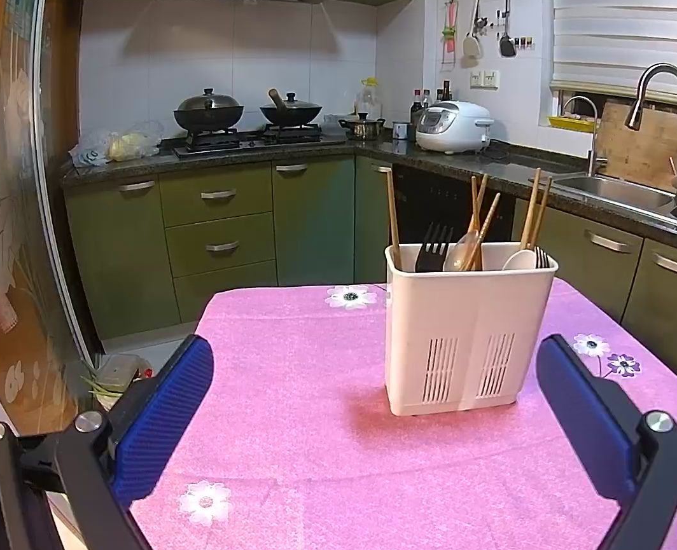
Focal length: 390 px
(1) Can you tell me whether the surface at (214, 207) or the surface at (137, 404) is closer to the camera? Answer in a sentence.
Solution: Of the surface at (214, 207) and the surface at (137, 404), nearest the camera position is the surface at (137, 404).
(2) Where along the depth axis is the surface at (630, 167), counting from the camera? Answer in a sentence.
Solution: The image puts the surface at (630, 167) at a depth of 105.0 cm.
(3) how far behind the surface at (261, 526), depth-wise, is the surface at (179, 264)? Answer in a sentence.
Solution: Along the viewing axis, the surface at (179, 264) lies beyond the surface at (261, 526) by 127.9 cm.
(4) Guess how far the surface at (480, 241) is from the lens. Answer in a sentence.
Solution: The range from the camera to the surface at (480, 241) is 32.2 cm.
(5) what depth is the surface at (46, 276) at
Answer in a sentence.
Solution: The image puts the surface at (46, 276) at a depth of 98.4 cm.
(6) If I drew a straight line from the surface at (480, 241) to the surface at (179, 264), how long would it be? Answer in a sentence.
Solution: A string stretched from the surface at (480, 241) to the surface at (179, 264) would measure 143.8 cm.
